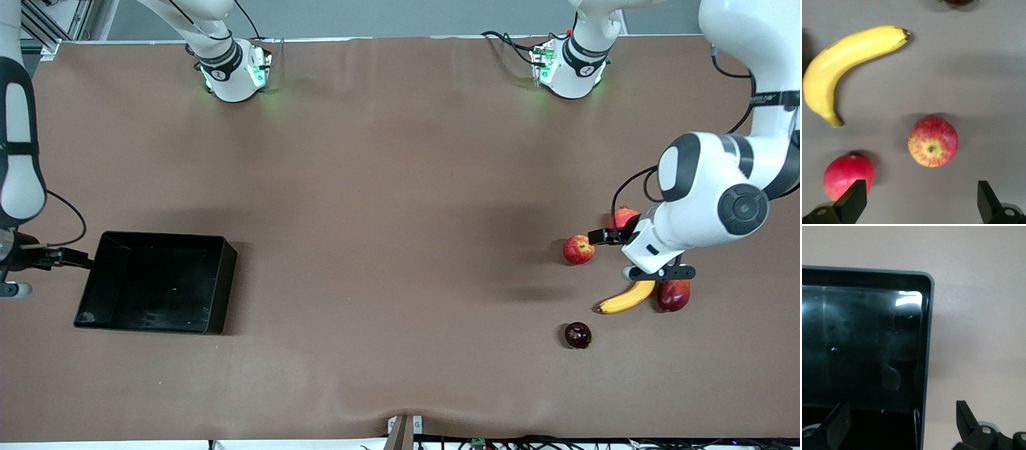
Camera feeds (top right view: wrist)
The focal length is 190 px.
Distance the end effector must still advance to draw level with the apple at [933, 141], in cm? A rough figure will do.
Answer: 10cm
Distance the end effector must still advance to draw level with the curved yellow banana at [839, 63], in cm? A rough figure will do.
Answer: 10cm
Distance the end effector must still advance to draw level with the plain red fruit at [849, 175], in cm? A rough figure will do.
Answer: 12cm
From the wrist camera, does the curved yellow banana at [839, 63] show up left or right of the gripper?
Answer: Left
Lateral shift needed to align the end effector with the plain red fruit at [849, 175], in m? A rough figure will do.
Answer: Left: 0.12m
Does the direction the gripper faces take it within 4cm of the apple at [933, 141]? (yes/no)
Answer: Yes
